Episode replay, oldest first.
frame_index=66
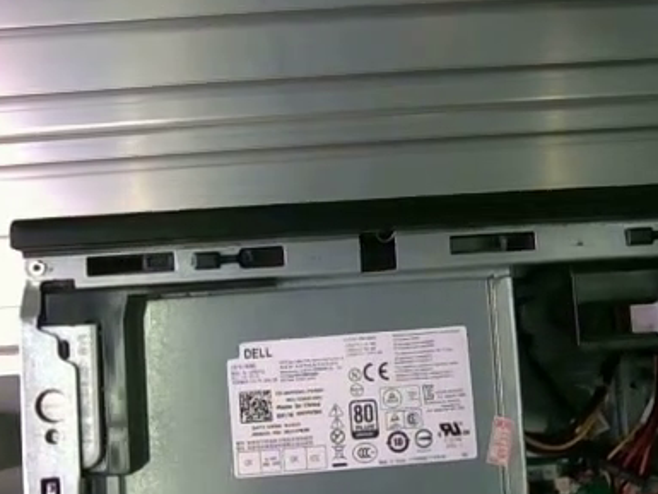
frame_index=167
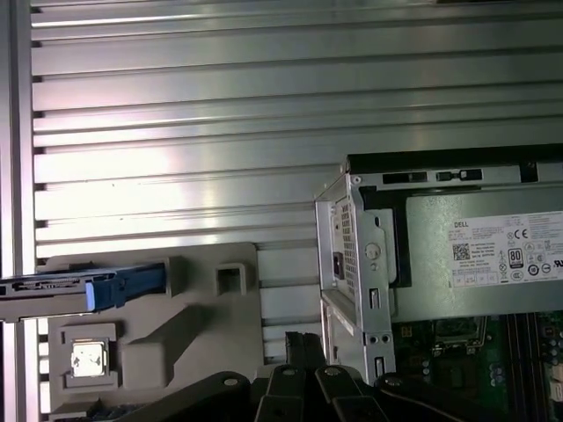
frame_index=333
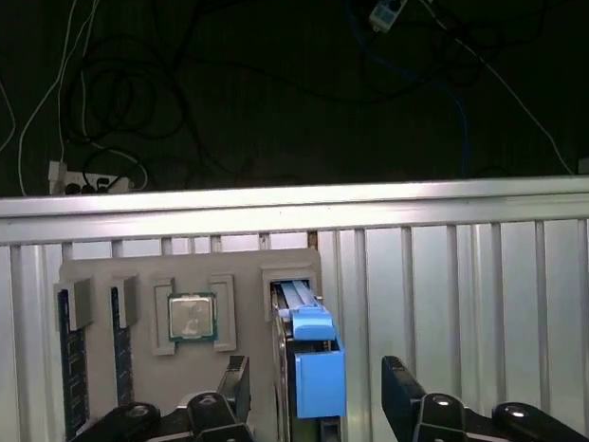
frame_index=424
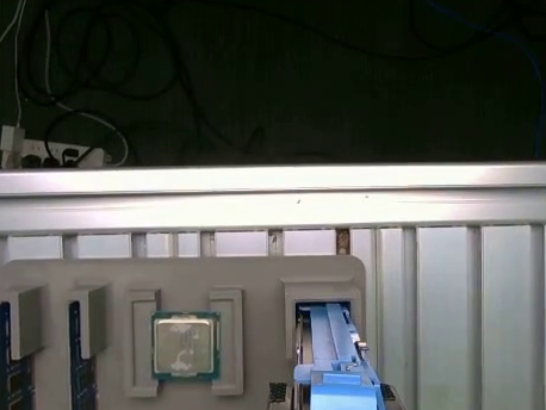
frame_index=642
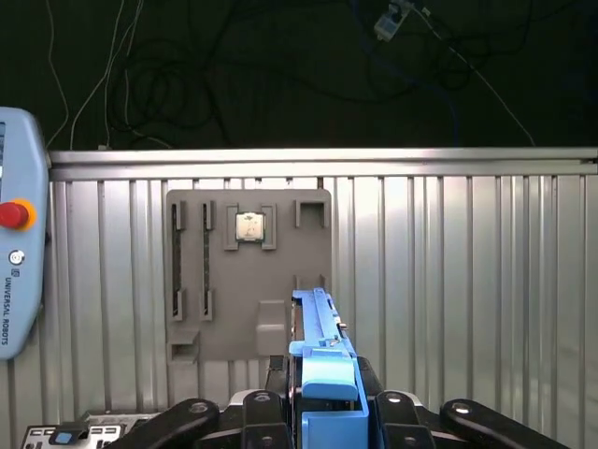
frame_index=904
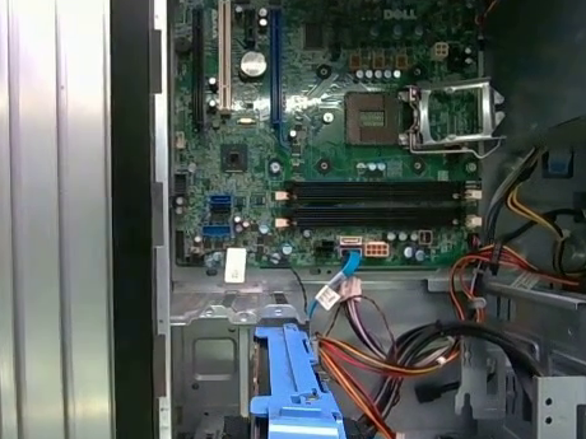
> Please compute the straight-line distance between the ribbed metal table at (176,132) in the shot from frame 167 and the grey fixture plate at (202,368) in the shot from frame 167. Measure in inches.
approx. 9.8 inches
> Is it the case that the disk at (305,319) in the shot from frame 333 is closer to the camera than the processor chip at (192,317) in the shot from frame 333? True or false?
true
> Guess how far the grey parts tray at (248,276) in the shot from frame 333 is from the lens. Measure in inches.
approx. 11.8 inches
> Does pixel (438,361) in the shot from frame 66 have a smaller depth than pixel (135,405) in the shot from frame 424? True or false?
true
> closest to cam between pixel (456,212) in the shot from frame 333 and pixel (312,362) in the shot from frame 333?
pixel (312,362) in the shot from frame 333
